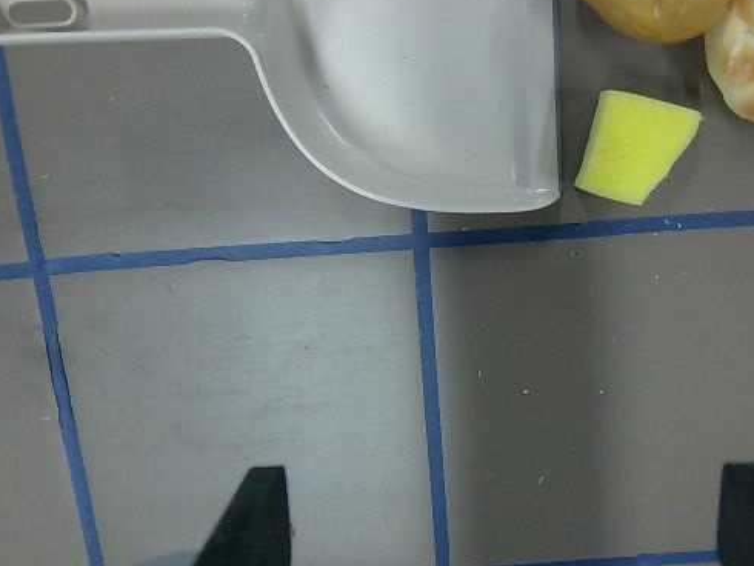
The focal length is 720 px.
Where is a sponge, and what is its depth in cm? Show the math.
Location: (640, 134)
Endpoints: (623, 202), (652, 98)
Size in the image = sqrt((652 - 623)^2 + (202 - 98)^2) = 108 px
Actual size ≈ 6.0 cm
Depth = focal length * actual size / size in the image = 720 * 6.0 / 108 = 40.0 cm
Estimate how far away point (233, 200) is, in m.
0.44
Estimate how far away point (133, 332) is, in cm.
46.2
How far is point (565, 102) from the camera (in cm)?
43.5
